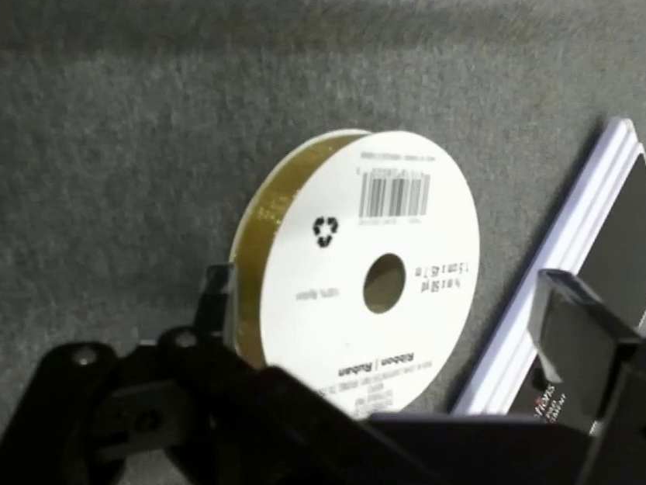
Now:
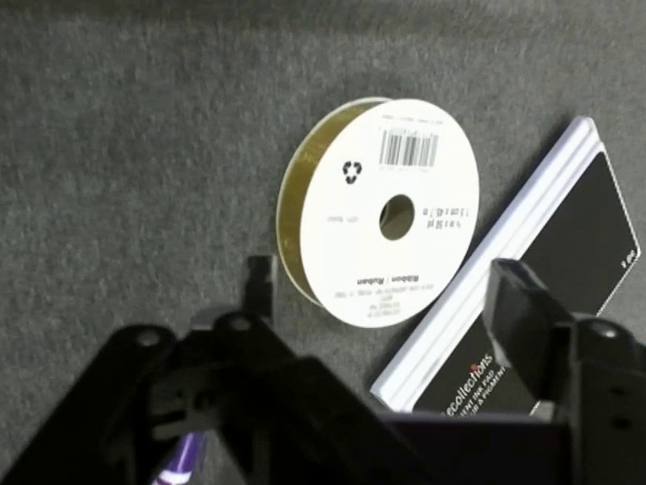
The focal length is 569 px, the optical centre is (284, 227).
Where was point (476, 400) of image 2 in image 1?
hidden
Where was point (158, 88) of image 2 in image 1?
[199, 134]
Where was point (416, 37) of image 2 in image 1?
[462, 47]
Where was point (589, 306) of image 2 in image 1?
[635, 315]
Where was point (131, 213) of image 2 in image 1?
[176, 290]
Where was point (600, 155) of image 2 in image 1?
[640, 156]
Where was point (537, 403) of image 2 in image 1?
[593, 424]
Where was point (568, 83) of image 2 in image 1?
[600, 83]
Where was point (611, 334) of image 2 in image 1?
on the gripper
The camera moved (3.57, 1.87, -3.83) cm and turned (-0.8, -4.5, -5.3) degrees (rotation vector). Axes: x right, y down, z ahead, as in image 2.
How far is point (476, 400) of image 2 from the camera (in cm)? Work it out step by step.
In image 1: hidden, so can't triangulate
Depth: about 32.6 cm
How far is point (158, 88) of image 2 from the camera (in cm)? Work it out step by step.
In image 1: (199, 134)
Lens distortion: small
Corrected for the turn = (199, 134) rotated by (0.8, 4.5, 5.3) degrees = (253, 121)
Parallax in x = 253 - 158 = 95 px
Pixels from centre = 253 - 284 = -31 px
Depth = (focal length * move right - pixels from centre * move ahead) / parallax = (569 * 3.57 - (-31) * (-3.83)) / 95 = (2031.33 - 118.73) / 95 = 1912.6 / 95 = 20.1 cm
